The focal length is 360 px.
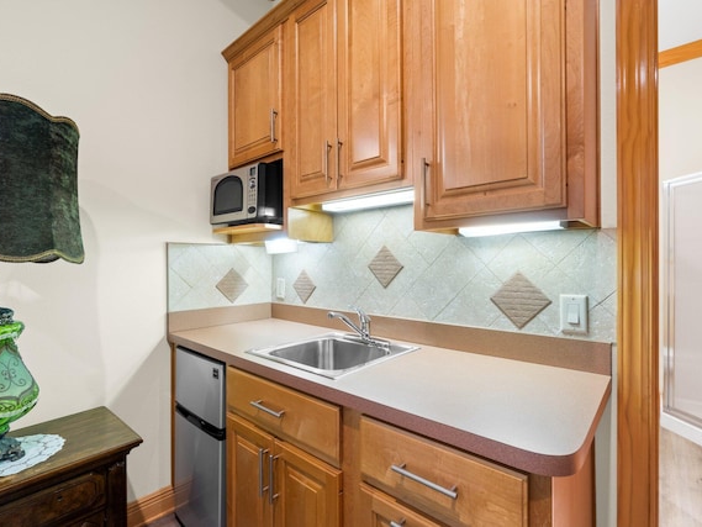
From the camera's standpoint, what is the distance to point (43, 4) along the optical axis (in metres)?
1.53

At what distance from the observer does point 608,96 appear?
1.05 m

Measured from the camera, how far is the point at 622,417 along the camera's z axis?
40.6 inches

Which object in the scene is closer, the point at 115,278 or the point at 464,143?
the point at 464,143

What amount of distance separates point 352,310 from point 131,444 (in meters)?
1.02

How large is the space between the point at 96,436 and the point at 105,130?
4.33 feet

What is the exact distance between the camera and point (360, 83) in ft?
4.46

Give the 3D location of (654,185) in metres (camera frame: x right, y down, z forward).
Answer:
(0.86, -0.22, 1.00)

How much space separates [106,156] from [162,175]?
24cm

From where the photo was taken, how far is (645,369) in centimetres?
99

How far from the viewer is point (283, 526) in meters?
1.19

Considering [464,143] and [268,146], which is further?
[268,146]

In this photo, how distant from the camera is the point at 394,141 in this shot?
1260 millimetres

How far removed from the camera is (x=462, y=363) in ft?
4.09

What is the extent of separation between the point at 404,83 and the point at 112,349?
1.73 m

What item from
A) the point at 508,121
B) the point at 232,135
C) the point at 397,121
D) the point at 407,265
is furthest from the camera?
the point at 232,135

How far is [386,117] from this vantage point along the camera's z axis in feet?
4.21

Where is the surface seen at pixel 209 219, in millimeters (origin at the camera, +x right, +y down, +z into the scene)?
(-797, -250, 2025)

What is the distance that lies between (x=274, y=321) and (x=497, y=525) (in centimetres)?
162

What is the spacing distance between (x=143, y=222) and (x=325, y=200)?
96 cm

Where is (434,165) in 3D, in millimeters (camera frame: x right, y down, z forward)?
(272, -315, 1153)

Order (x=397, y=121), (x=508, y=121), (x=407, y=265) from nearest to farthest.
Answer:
(x=508, y=121)
(x=397, y=121)
(x=407, y=265)
